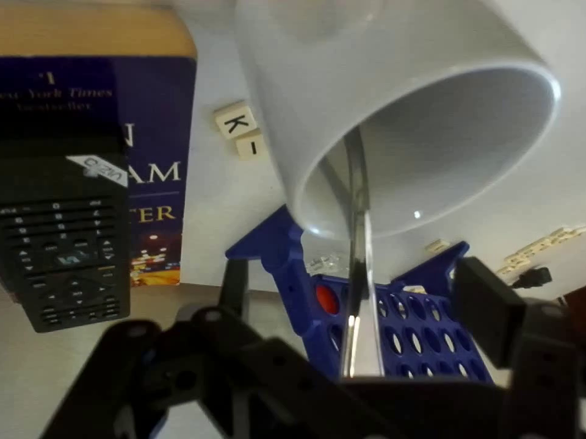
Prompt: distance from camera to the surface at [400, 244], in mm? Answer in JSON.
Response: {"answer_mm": 454}

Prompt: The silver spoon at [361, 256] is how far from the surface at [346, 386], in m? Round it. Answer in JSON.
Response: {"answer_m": 0.08}

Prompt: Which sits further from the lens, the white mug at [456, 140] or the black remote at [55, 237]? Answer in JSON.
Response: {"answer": "black remote"}

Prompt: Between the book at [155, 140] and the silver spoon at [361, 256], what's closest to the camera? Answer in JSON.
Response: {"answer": "silver spoon"}

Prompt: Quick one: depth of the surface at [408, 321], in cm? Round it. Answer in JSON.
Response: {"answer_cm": 39}

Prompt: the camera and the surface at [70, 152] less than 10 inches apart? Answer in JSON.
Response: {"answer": true}

